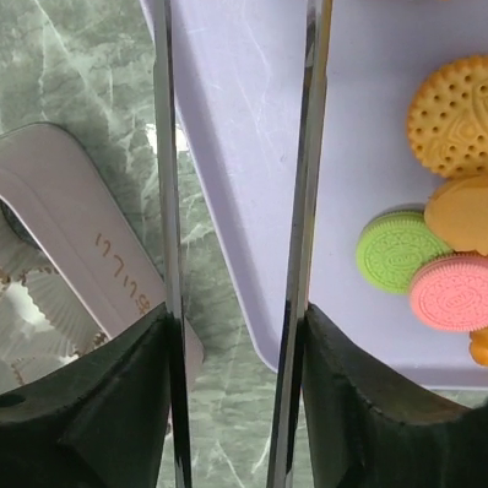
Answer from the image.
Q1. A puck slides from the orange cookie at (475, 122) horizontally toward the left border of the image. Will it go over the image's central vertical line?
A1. yes

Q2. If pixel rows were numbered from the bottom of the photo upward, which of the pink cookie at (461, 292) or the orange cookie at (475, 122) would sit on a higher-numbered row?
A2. the orange cookie

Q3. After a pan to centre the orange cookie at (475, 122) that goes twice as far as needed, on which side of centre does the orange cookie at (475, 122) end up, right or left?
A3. left

